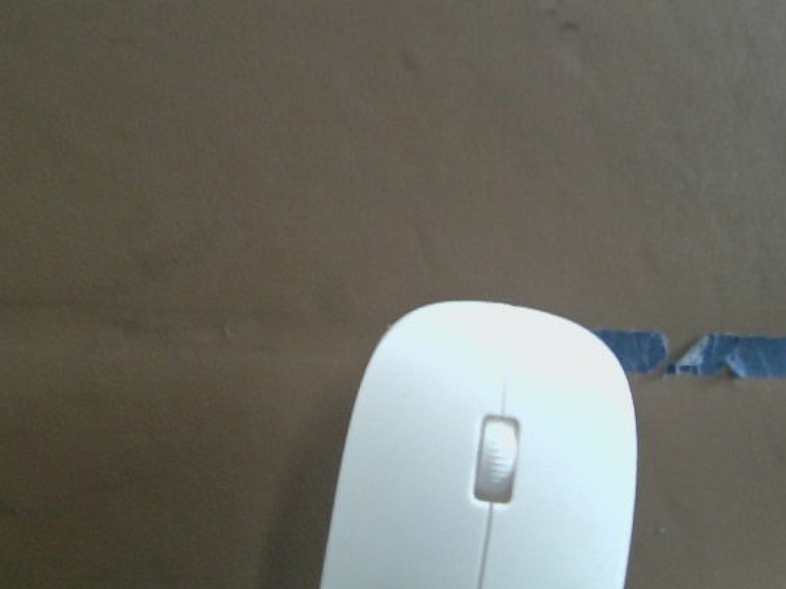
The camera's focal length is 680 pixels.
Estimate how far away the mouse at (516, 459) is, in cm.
12.0
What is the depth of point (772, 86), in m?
0.156
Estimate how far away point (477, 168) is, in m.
0.155
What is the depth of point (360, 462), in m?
0.120
